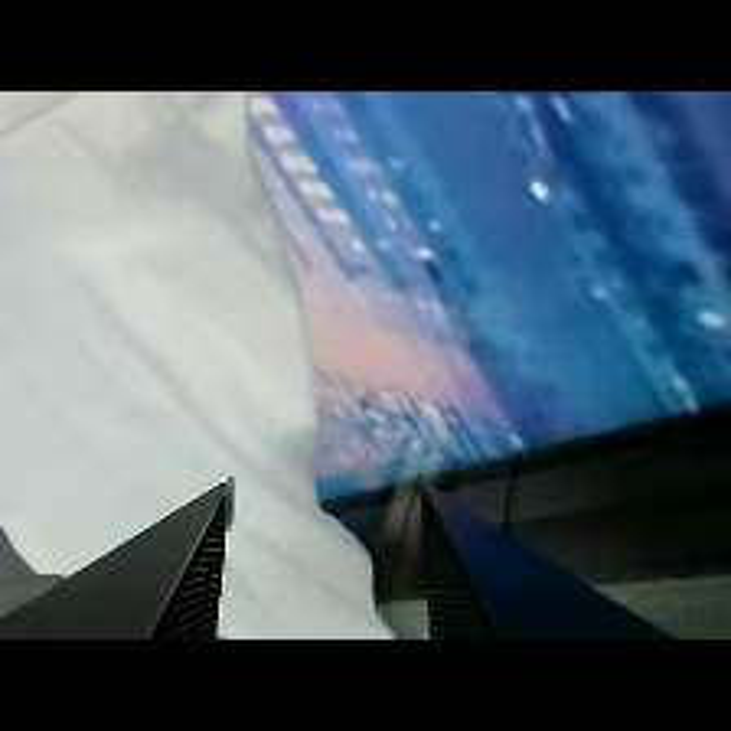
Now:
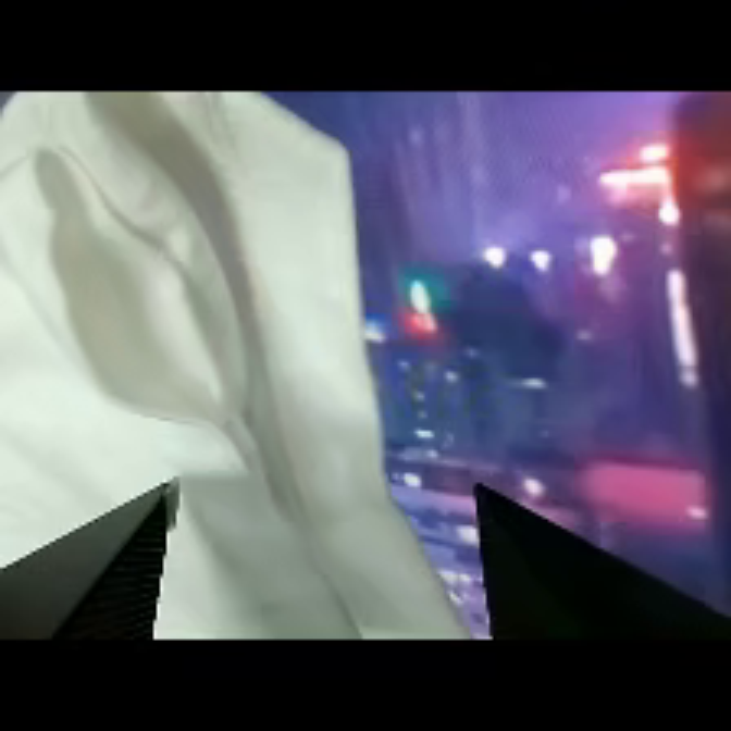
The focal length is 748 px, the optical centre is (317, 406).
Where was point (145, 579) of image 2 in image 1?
on the gripper
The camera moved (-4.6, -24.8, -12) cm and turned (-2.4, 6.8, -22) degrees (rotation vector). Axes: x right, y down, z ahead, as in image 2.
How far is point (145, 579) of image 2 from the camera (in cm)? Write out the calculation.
Match in image 1: it moves with the camera, so can't triangulate
Depth ≈ 17.3 cm
